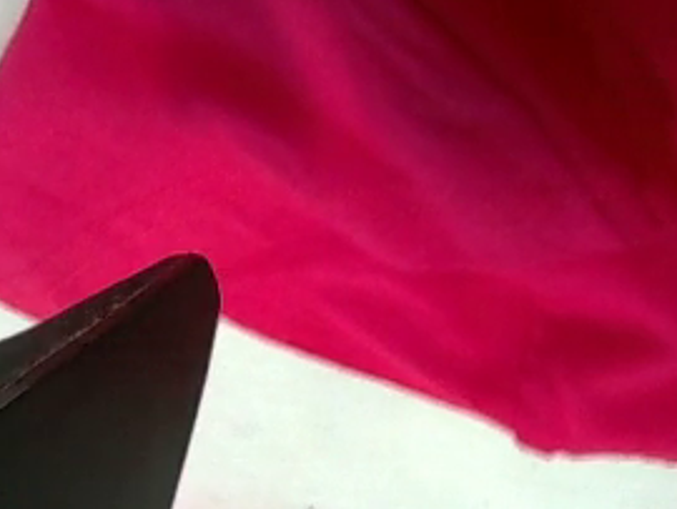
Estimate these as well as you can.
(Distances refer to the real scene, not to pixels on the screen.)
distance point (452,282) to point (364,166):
1.6 in
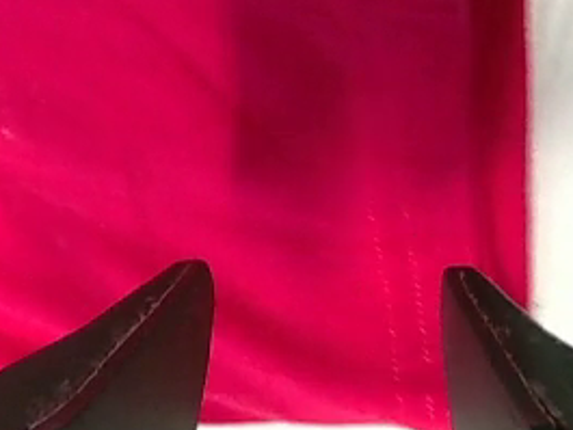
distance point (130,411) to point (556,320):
5.2 in
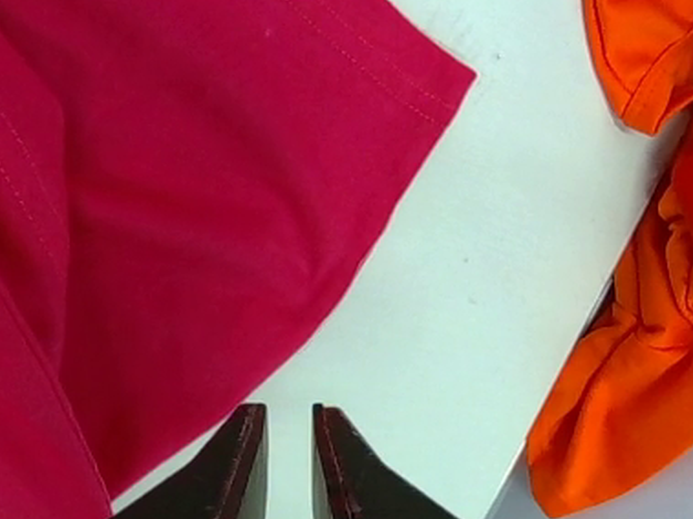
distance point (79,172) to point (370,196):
4.1 in
